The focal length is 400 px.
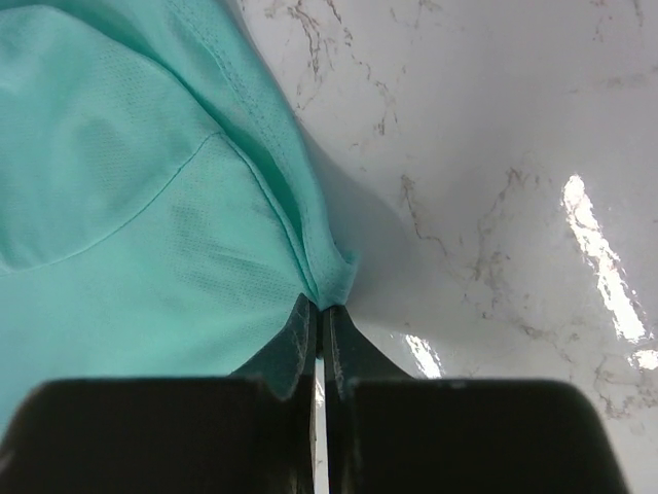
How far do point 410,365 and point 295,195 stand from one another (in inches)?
2.93

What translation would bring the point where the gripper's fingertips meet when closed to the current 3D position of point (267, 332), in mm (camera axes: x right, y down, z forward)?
(-22, 13, 11)

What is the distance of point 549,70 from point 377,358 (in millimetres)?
86

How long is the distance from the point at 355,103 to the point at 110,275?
0.138 meters

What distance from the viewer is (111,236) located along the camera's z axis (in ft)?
0.586

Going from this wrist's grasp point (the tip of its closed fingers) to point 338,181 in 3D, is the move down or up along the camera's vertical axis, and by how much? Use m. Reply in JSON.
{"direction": "up", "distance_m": 0.043}

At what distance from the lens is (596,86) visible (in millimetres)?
101

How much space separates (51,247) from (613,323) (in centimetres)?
23.6

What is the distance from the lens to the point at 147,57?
0.487 feet

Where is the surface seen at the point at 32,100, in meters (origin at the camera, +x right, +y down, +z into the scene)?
(-0.128, -0.064, 0.173)

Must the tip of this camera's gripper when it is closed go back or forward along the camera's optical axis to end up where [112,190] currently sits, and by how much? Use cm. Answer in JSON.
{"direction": "forward", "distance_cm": 2.2}

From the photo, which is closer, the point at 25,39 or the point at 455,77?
the point at 455,77

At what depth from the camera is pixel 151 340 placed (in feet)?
0.621

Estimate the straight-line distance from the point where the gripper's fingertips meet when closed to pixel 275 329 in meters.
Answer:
0.024

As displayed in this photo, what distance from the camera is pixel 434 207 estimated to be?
0.414 ft

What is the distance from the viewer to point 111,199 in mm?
172

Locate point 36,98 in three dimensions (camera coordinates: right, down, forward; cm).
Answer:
(-12.6, -6.5, 17.2)

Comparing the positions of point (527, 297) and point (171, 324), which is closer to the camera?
point (527, 297)

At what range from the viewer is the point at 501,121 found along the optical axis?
0.112m

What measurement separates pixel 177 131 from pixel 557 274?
139 millimetres

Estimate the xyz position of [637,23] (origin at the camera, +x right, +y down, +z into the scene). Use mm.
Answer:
(73, -53, 94)

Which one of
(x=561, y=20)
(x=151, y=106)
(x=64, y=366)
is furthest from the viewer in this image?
(x=64, y=366)

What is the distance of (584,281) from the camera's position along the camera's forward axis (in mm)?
115

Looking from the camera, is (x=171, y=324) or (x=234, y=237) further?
(x=171, y=324)

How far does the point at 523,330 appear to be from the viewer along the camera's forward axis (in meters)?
0.127

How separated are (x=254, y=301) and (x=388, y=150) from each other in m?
0.077

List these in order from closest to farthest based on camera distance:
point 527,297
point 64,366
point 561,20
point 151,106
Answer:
1. point 561,20
2. point 527,297
3. point 151,106
4. point 64,366
